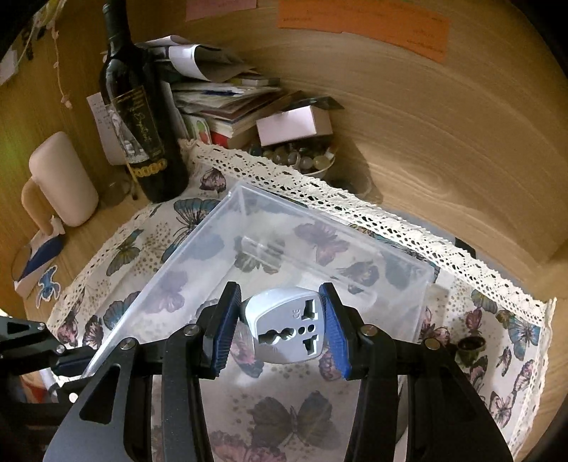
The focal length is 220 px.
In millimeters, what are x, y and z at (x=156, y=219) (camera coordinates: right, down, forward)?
(-154, -21, 248)

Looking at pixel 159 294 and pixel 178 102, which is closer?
pixel 159 294

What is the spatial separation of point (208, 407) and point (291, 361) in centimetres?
10.2

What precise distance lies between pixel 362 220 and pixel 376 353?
0.617 feet

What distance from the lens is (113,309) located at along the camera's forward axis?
0.172 m

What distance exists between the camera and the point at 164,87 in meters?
0.182

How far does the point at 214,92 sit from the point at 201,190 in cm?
13.2

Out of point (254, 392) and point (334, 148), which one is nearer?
point (254, 392)

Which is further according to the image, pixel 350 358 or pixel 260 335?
pixel 260 335

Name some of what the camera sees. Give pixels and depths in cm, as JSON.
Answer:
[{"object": "travel adapter", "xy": [286, 329], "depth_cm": 9.9}, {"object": "wood-grain back wall", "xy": [409, 117], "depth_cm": 19.9}]

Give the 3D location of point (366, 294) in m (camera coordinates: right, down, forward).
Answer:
(0.083, 0.055, 0.192)

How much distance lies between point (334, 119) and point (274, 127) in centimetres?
8.9

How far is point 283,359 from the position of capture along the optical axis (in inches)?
3.76

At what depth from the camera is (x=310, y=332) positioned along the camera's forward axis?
0.323ft

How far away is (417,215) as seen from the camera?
27.6 cm

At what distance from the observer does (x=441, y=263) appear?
20.2cm

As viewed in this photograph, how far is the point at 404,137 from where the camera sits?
0.220 meters

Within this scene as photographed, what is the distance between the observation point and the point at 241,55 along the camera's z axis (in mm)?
241
